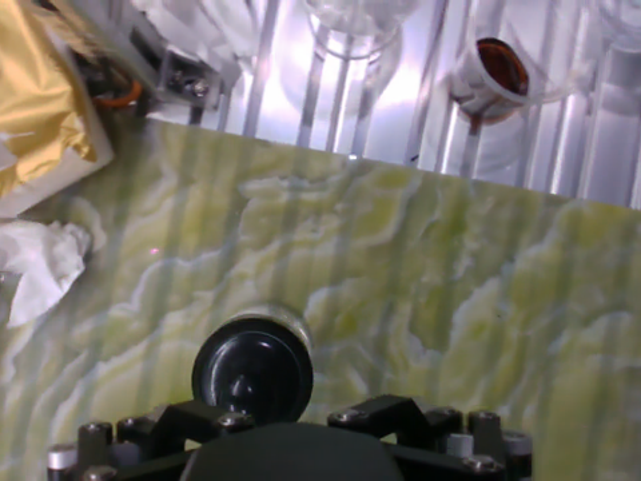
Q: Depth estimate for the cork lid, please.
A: Cork lid not found
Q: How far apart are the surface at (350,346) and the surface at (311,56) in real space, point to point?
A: 20.7 centimeters
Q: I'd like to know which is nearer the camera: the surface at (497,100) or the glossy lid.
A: The glossy lid
